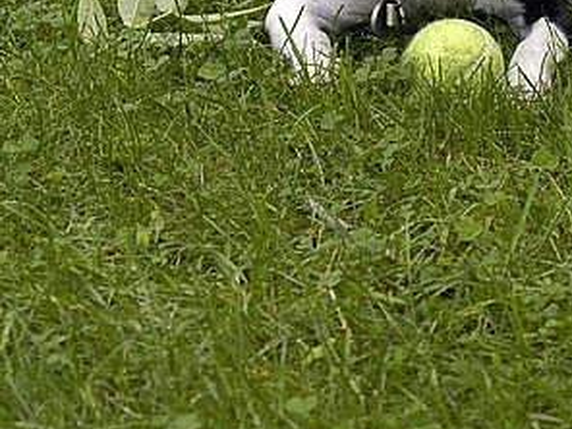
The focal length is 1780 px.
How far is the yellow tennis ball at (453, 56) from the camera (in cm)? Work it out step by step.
Edges: (401, 56), (502, 50)
Physical size ≈ 21.3 cm
Size in pixels = √((502 − 401)² + (56 − 50)²) = 101 px
Distance from the camera = focal length × physical size ÷ size in pixels = 1780 × 21.3 ÷ 101 = 375.4 cm
